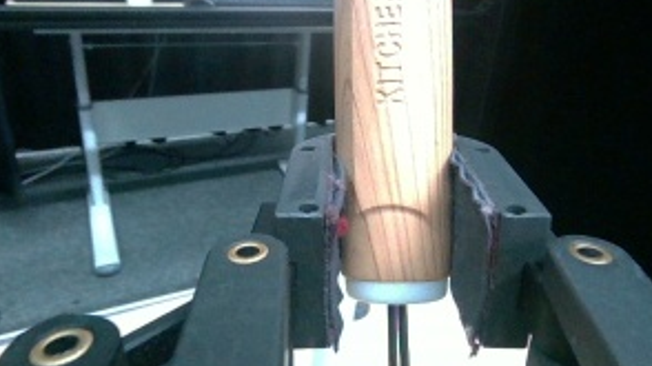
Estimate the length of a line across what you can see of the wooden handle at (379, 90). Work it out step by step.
Real size: about 2.4 cm
Edge pixels: (335, 90), (451, 90)
Size in the image = 451 - 335 = 116 px
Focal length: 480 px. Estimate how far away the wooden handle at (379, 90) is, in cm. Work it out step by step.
Depth = focal length * real size / size in the image = 480 * 2.4 / 116 = 9.9 cm
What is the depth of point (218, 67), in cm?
181.7
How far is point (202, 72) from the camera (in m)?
1.800
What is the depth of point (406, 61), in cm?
9.6
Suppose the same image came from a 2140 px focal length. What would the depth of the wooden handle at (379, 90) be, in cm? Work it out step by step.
Depth = focal length * real size / size in the image = 2140 * 2.4 / 116 = 44.3 cm
